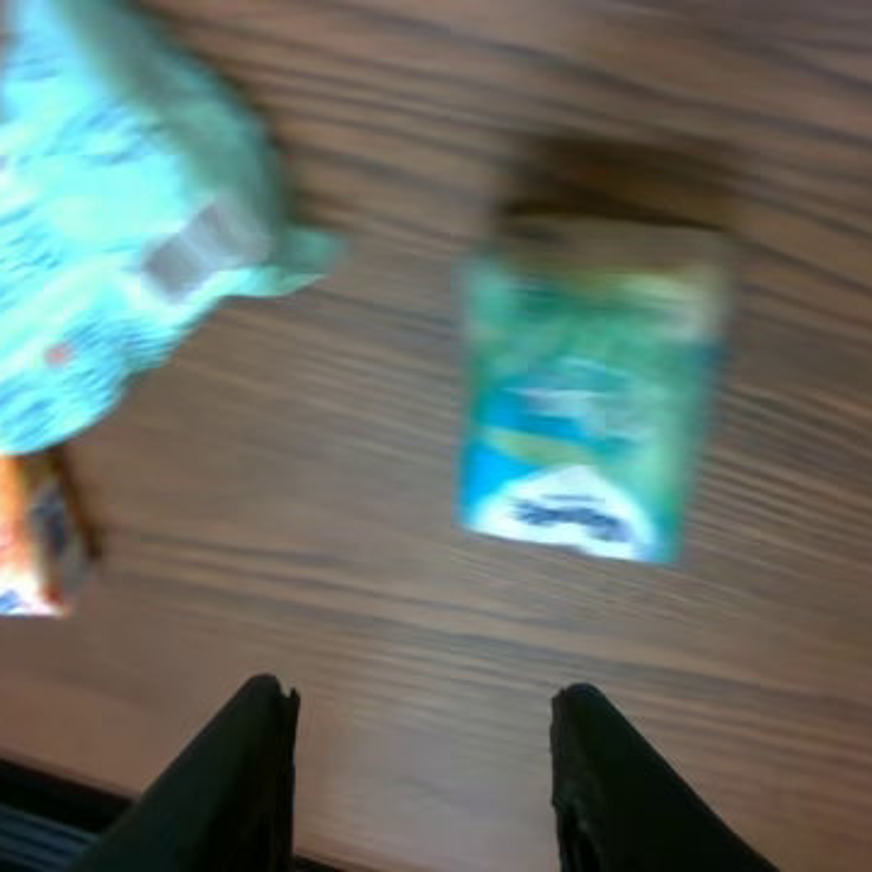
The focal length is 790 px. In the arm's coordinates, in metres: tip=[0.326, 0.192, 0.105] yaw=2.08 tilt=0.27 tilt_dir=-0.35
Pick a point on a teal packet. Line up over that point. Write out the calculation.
Teal packet: at (599, 294)
Going straight down, the gripper lands at: (528, 385)
Error right in the picture ≈ 0.012 m
Error up in the picture ≈ 0.020 m
Picture right, in the arm's axes = (cos(yaw), sin(yaw)) = (cos(2.08), sin(2.08)) = (-0.487, 0.873)
Picture up, in the arm's axes = (-sin(yaw), cos(yaw)) = (-0.873, -0.487)
Move = error right × picture right + error up × picture up = 0.012 × (-0.487, 0.873) + 0.020 × (-0.873, -0.487) = (-0.023, 0.001) m
Target = tip + move = (0.326, 0.192) + (-0.023, 0.001) = (0.303, 0.193) m
Length of the move = √((-0.023)² + 0.001²) = 0.023 m
Already lined up (within 0.02 m)? 0.023 ≥ 0.02, so no
